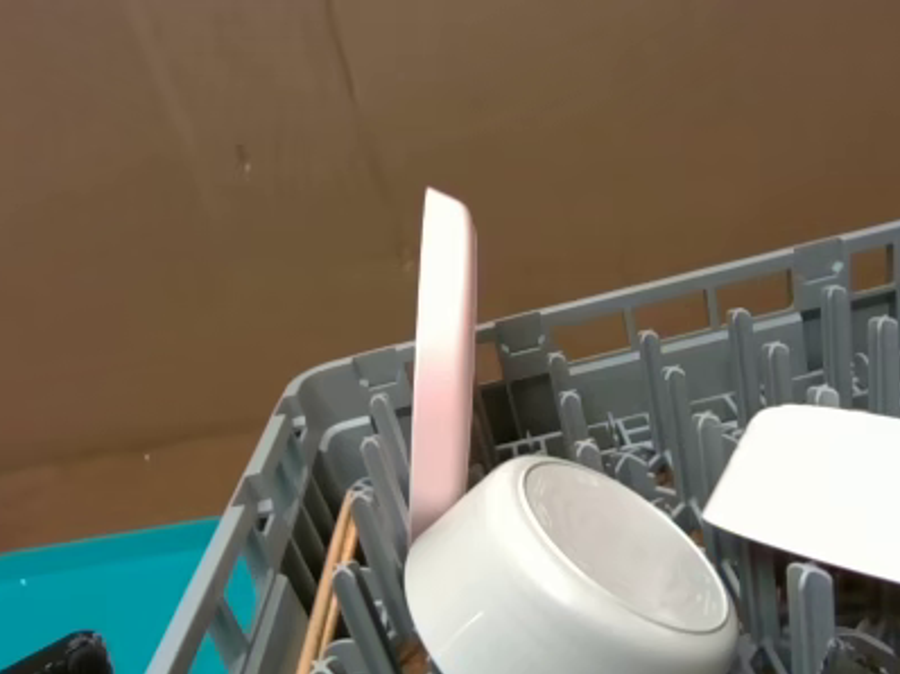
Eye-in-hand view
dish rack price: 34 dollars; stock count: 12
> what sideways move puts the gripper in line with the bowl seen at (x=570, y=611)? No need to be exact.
Maybe 3cm to the right.
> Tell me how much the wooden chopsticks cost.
I can't tell what they cost from the photo.
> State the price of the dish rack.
The dish rack's price is 34 dollars.
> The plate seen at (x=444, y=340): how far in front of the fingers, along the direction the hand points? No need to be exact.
I'd say 19cm.
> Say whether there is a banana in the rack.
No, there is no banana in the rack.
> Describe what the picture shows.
A gray dish rack holds a white bowl, a pale pink upright dish, a white dish and some thin wooden sticks, with a brown surface behind it and a teal object at the lower left.
